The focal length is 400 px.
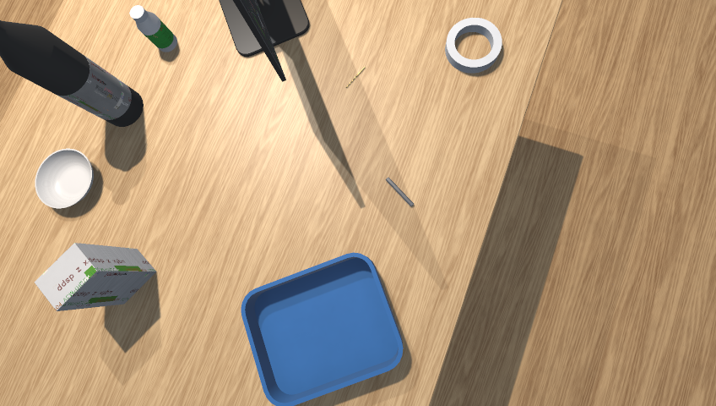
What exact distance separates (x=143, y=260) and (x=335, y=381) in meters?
0.449

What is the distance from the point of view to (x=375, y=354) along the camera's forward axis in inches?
28.75

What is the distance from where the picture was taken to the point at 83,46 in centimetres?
91.7

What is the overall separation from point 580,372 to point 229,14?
4.679 feet

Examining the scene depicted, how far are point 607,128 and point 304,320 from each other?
1255mm

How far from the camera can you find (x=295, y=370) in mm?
740

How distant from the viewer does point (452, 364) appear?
1305 mm

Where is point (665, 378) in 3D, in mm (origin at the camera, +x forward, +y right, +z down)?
(1235, 955, 544)

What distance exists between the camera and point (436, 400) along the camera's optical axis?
129.0 cm

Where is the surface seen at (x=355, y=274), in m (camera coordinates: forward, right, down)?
(0.760, -0.004, 0.136)

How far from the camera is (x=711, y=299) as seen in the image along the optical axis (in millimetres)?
1260

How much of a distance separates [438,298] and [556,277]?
774mm

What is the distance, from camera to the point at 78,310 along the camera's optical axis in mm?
806

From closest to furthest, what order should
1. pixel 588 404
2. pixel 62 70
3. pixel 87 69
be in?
1. pixel 62 70
2. pixel 87 69
3. pixel 588 404

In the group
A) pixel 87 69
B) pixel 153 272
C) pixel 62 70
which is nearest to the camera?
pixel 62 70

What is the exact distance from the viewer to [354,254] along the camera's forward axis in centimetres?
71.8

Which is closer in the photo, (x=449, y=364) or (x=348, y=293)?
(x=348, y=293)

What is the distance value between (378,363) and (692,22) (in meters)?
1.645

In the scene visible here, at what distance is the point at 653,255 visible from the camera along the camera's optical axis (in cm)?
130.0

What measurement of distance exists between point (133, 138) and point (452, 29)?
0.711 meters

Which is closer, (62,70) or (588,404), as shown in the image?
(62,70)

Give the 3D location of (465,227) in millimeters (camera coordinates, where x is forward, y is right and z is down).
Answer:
(757, 205, 46)
